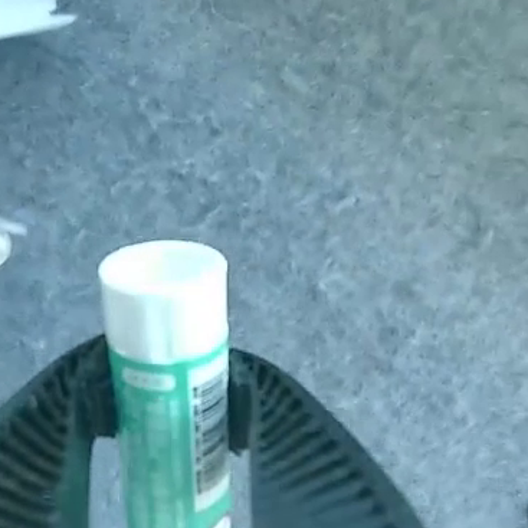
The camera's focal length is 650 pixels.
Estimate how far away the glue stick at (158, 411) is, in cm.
11.8
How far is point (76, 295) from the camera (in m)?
0.287
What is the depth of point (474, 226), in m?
0.286
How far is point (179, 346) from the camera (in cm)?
11.0
